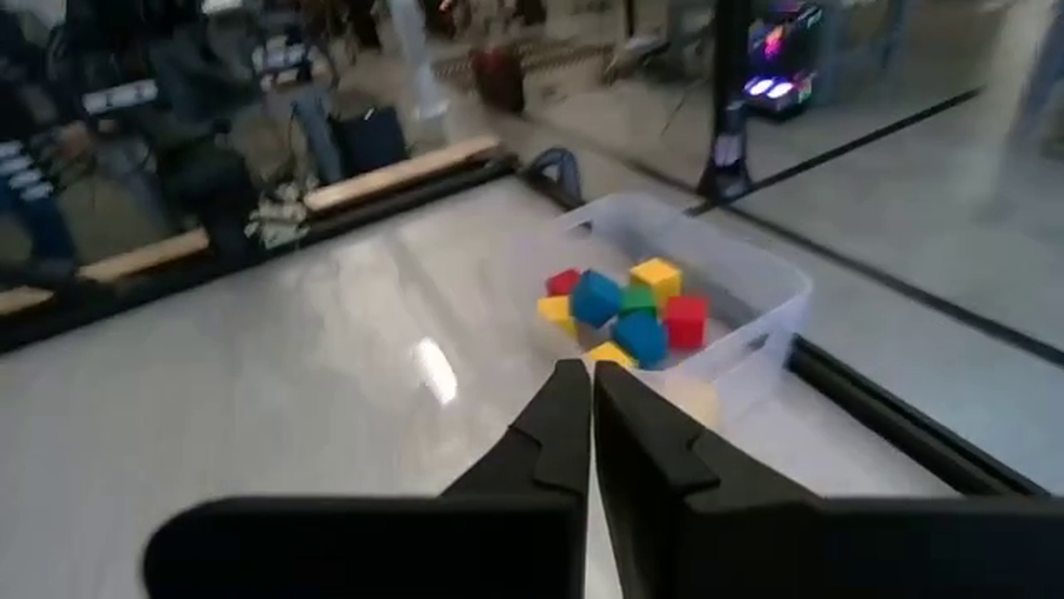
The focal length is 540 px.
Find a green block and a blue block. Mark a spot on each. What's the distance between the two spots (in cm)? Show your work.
Green block: pixel (637, 300), depth ≈ 41.8 cm
Blue block: pixel (596, 293), depth ≈ 41.2 cm
Difference in the image plane ≈ 3.3 cm
Depth difference = 41.8 − 41.2 = 0.6 cm
Distance = √(difference in the image plane² + depth difference²) = √(3.3² + 0.6²) = 3.4 cm
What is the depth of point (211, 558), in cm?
3.5
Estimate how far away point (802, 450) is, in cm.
33.1
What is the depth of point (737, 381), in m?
0.35
